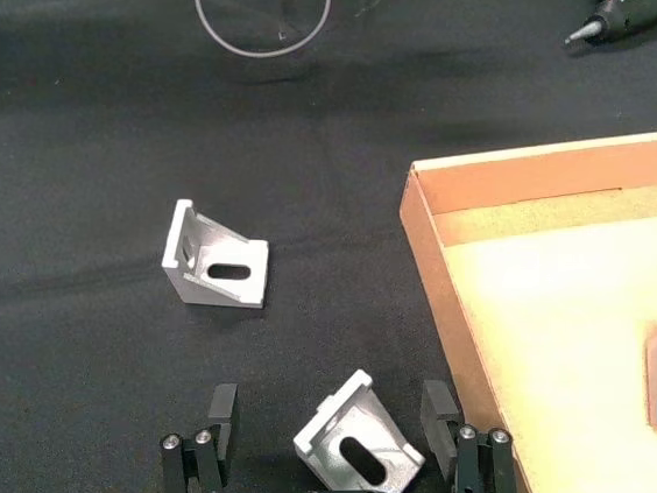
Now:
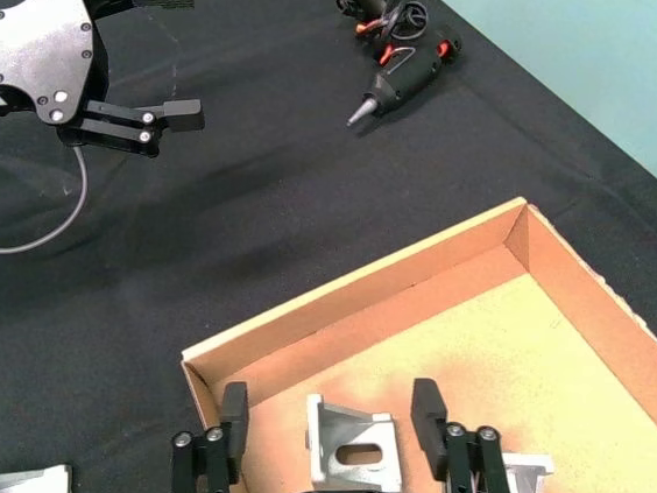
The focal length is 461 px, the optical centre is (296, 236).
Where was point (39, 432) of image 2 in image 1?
[238, 216]
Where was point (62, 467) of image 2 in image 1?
[264, 243]
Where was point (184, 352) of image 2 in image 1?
[416, 163]
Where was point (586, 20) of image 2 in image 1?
out of view
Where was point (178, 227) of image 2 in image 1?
[385, 89]
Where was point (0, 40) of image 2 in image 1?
out of view
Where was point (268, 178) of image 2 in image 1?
[476, 70]
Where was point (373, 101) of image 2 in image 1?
[598, 25]
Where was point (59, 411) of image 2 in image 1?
[259, 204]
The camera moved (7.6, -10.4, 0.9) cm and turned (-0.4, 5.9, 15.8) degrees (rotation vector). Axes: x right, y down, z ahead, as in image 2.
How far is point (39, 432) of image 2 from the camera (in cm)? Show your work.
Same point in image 1: (238, 216)
Lens distortion: small
Without the rotation = (238, 216) rotated by (0.4, -5.9, -15.8) degrees = (186, 236)
Disparity in y = 236 - 432 = -196 px
Pixels from centre = 236 - 236 = 0 px
Depth = (focal length × move down - pixels from centre × move ahead) / disparity = (461 × (-10.4) - 0 × 0.9) / (-196) = (-4794.4 - 0) / (-196) = -4794.4 / (-196) = 24.5 cm
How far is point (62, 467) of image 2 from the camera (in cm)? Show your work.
Same point in image 1: (264, 243)
Lens distortion: small
Without the rotation = (264, 243) rotated by (0.4, -5.9, -15.8) degrees = (219, 255)
Disparity in y = 255 - 467 = -212 px
Pixels from centre = 255 - 236 = 19 px
Depth = (focal length × move down - pixels from centre × move ahead) / disparity = (461 × (-10.4) - 19 × 0.9) / (-212) = (-4794.4 - 17.1) / (-212) = -4811.5 / (-212) = 22.7 cm
